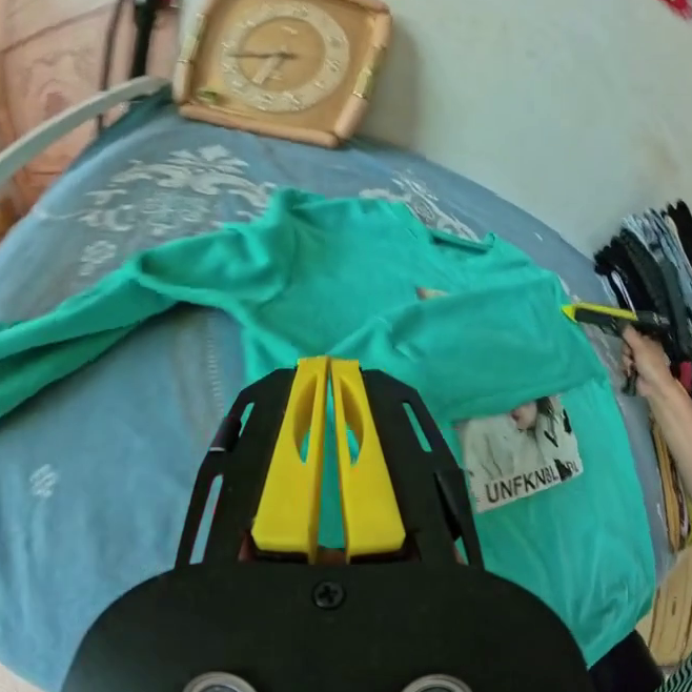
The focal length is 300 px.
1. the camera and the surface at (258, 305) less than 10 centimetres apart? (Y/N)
N
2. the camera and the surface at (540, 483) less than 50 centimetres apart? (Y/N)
Y
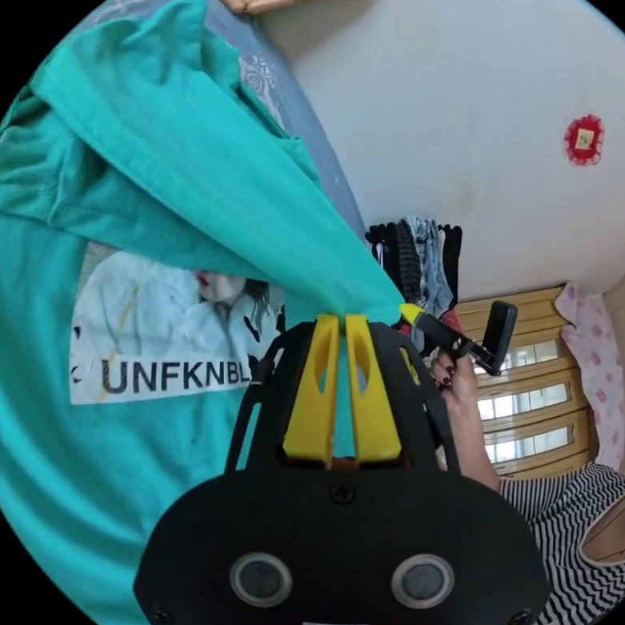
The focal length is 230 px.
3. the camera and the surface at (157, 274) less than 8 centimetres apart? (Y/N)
N
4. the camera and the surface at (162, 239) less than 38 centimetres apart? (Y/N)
Y
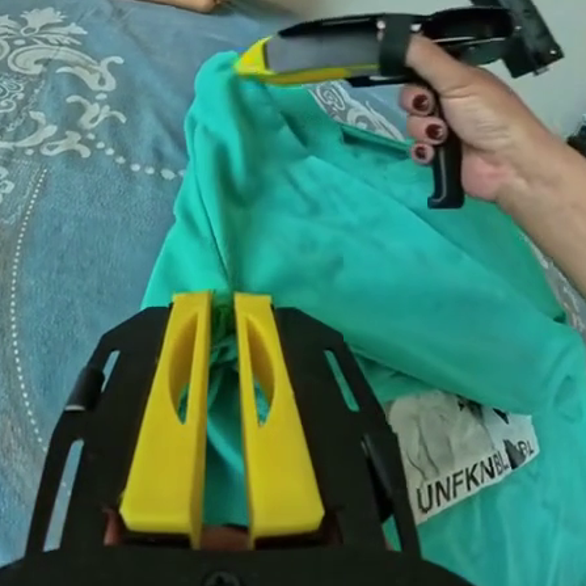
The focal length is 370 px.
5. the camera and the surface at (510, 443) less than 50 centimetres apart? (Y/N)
Y
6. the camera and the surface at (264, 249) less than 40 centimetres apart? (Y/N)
Y
